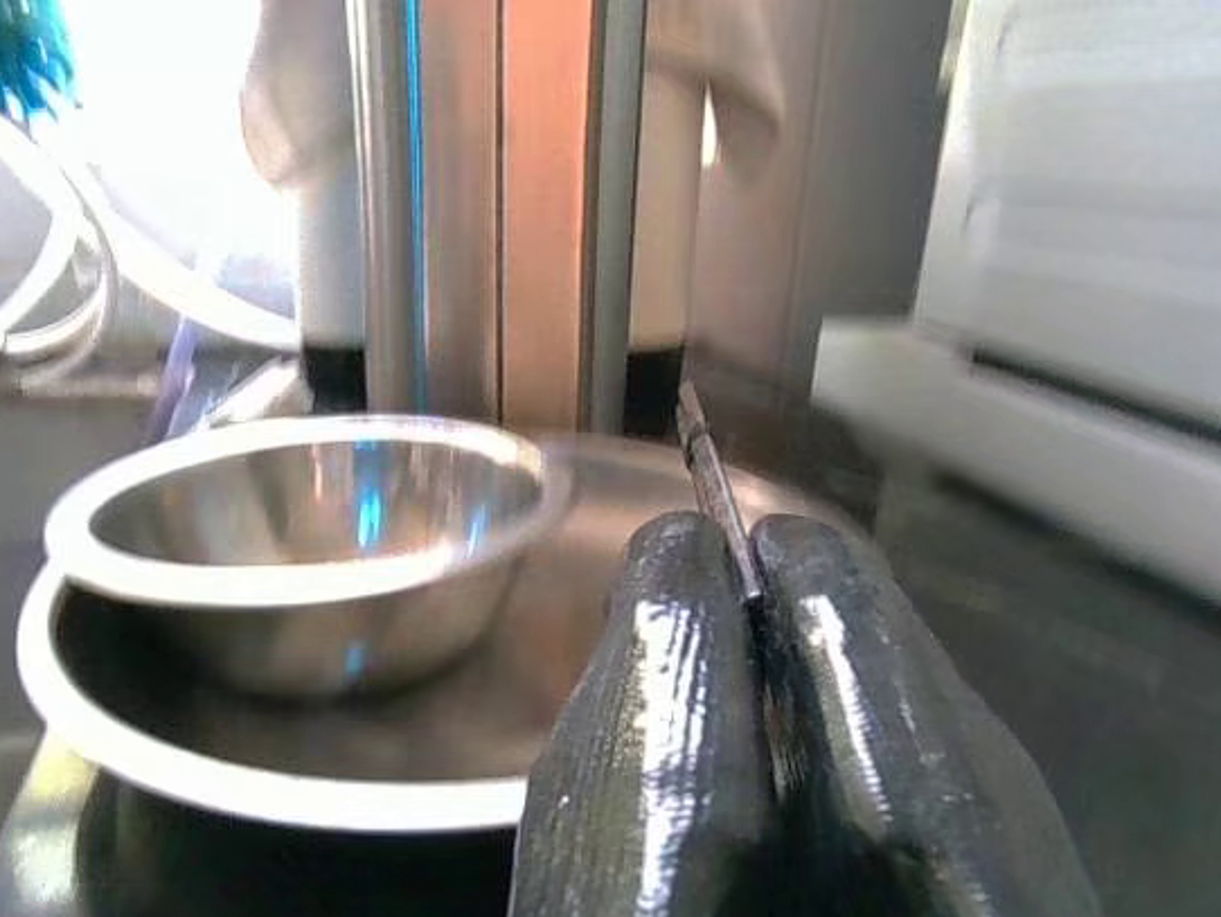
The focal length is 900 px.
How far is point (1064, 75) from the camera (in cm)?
40.8
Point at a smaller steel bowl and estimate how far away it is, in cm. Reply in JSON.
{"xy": [316, 553], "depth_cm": 24.7}
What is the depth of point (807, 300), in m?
0.700
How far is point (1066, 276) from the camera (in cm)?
41.1
